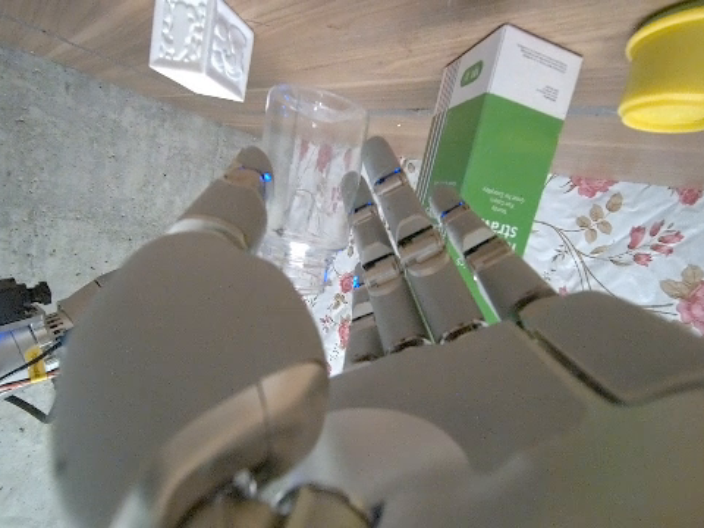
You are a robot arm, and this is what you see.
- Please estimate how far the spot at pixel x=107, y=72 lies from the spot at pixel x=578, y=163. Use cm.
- around 76.7 centimeters
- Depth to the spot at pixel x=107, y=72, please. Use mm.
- around 576 millimeters
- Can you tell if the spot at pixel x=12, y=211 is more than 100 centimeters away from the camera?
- no
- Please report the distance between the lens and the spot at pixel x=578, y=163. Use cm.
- around 43.8 centimeters
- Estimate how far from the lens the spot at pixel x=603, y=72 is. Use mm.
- around 222 millimeters
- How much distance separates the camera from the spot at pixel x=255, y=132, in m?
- around 0.853 meters
